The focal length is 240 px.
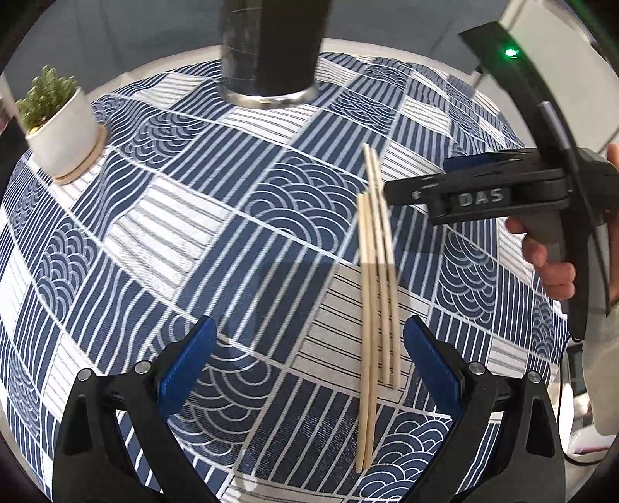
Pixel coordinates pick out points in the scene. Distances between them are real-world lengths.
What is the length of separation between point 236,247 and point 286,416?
0.340ft

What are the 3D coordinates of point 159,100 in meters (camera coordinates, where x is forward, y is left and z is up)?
(0.190, 0.169, 0.173)

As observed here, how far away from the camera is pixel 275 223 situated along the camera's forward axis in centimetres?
15.2

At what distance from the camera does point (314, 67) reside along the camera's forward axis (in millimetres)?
190

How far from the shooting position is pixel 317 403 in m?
0.113

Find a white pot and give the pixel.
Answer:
[63, 124]

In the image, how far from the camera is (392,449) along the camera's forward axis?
0.342 feet

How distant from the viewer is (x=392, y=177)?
0.620 feet

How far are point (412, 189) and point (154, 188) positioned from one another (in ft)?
0.584

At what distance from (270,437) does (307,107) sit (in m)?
0.273

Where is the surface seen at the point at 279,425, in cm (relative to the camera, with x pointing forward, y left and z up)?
(10.5, 1.6, -9.4)

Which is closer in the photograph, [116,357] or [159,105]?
[116,357]

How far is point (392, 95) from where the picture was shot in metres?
0.259

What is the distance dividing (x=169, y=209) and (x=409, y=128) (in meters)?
0.255

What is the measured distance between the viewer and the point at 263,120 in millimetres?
191

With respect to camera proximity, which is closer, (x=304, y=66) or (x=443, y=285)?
(x=443, y=285)

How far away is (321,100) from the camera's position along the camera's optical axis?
222 millimetres

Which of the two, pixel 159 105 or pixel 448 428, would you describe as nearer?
pixel 448 428

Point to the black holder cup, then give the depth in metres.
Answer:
(271, 50), 0.148 metres
